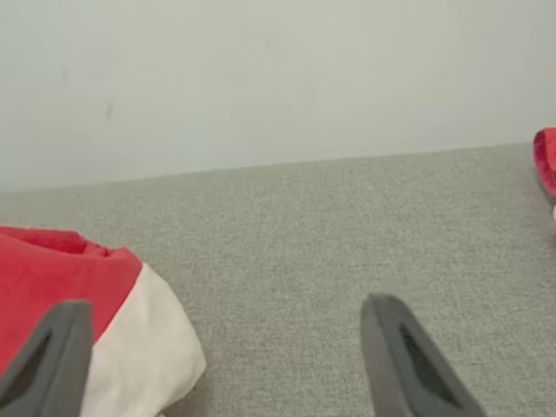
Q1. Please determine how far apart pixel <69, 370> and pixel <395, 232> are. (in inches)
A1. ~10.4 inches.

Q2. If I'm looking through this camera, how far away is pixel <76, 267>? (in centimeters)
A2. ~21.8 centimeters.

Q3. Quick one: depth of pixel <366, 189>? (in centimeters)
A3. ~40.1 centimeters.

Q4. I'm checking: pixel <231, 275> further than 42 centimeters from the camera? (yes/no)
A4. No.

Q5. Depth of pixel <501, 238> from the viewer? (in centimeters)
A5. ~33.1 centimeters.

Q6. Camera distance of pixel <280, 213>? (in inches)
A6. ~14.8 inches.

